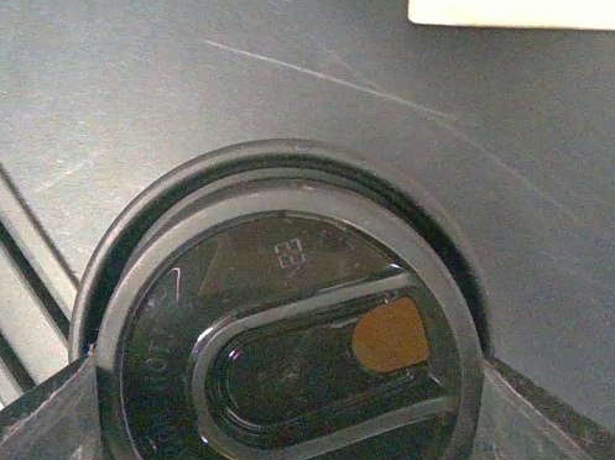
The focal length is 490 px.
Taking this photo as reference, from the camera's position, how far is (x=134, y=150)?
21.4 centimetres

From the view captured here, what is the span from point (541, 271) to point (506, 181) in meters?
0.04

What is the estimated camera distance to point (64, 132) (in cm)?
21.2

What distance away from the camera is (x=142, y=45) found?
214 millimetres

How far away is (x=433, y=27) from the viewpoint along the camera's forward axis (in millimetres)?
220

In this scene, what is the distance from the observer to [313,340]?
92mm

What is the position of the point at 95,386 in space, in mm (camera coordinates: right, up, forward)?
(-41, -31, 93)

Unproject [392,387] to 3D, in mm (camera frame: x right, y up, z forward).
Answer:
(16, -30, 94)

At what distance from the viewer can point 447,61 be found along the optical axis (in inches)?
8.66

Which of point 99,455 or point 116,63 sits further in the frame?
point 116,63

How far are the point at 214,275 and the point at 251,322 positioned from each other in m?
0.01

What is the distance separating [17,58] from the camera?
21.1cm

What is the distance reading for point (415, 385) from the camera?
93mm

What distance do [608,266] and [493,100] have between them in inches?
3.51

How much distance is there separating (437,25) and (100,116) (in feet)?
0.52

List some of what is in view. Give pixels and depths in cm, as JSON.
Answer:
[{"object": "round black lid", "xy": [290, 345], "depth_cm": 9.2}]

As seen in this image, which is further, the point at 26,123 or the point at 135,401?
the point at 26,123
